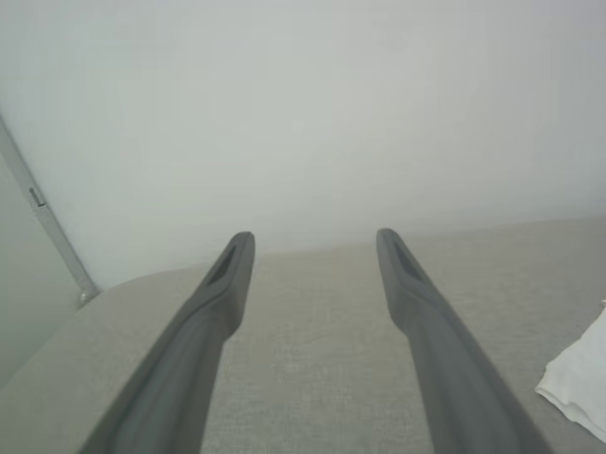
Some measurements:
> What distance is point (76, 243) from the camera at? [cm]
66.6 cm
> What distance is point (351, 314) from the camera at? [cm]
30.4 cm
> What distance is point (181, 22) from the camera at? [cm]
48.1 cm
